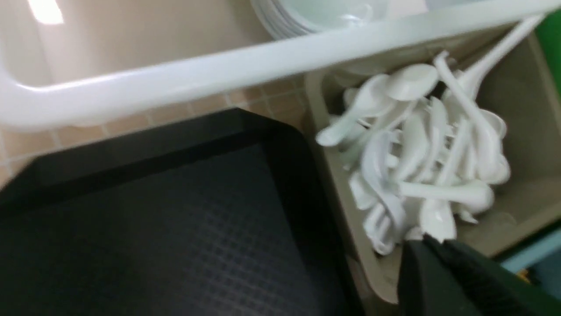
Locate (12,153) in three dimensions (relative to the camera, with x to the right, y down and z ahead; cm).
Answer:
(-22.7, -0.9, 32.7)

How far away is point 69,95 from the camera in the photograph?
218 millimetres

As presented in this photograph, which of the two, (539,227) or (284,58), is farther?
(539,227)

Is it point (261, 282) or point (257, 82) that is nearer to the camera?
point (257, 82)

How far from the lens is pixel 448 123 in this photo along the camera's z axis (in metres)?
0.433

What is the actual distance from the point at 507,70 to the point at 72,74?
1.541ft

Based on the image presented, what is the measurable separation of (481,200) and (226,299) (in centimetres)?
28.2

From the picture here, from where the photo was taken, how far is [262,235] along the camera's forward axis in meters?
0.390

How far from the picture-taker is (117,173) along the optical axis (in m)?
0.333

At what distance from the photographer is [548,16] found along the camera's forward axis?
0.446m

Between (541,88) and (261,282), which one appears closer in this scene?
(261,282)

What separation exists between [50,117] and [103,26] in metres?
0.194

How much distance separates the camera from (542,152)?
0.463m

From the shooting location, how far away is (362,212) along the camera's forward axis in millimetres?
401

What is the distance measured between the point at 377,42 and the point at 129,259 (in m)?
0.271

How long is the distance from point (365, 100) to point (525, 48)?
0.208 m

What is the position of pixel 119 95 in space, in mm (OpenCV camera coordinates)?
(-97, -40, 229)

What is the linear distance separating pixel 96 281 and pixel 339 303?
23.3cm

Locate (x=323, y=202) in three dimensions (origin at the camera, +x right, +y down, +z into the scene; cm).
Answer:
(3.6, 3.8, 40.6)

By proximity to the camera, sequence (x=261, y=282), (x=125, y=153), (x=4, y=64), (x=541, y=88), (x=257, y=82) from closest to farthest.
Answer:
1. (x=4, y=64)
2. (x=257, y=82)
3. (x=125, y=153)
4. (x=261, y=282)
5. (x=541, y=88)

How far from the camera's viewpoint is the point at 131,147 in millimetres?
331

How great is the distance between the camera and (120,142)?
328 mm

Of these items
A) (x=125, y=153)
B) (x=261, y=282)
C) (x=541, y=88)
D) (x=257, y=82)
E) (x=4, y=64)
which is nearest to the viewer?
(x=4, y=64)
